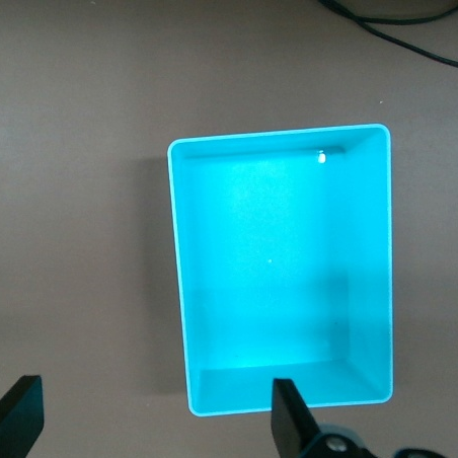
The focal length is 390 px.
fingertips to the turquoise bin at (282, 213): 40 cm
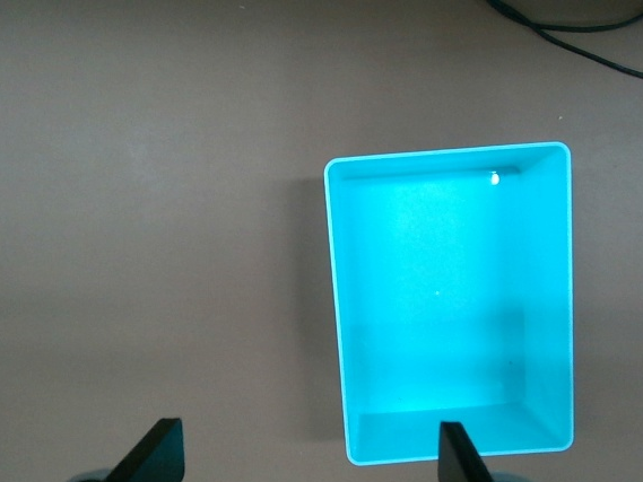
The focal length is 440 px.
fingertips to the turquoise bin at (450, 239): 40 cm
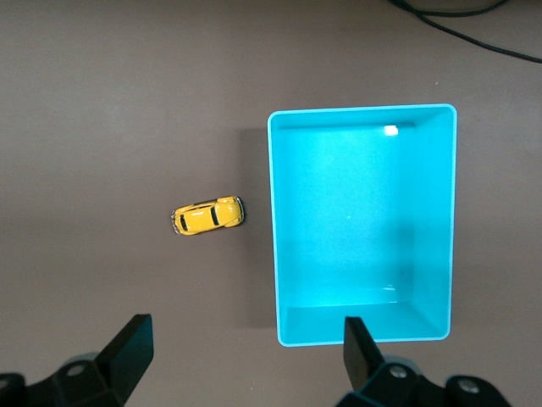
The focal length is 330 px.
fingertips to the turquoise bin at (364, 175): 40 cm
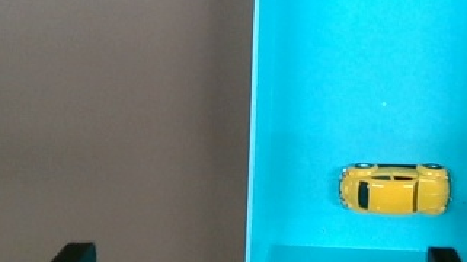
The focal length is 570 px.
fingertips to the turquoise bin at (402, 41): 41 cm
